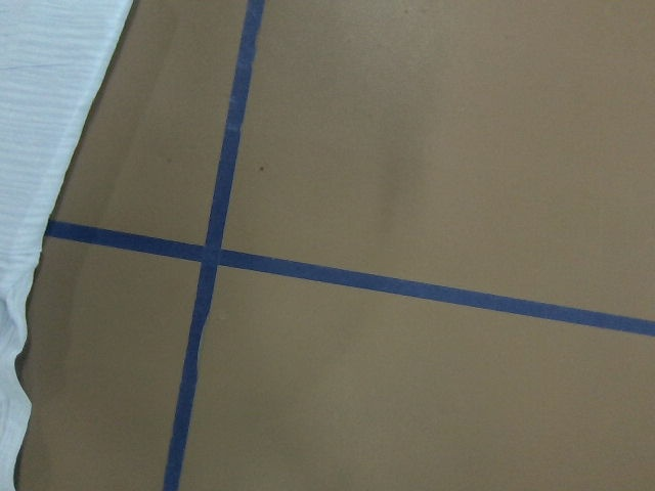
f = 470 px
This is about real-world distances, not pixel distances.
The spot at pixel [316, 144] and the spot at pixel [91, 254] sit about 0.149 m from each other.
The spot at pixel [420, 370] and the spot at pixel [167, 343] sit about 0.157 m from each other.
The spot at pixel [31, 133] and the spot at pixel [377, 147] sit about 0.198 m from each other.
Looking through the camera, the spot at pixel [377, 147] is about 0.292 m away.
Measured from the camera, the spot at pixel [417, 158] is 0.294 m away.
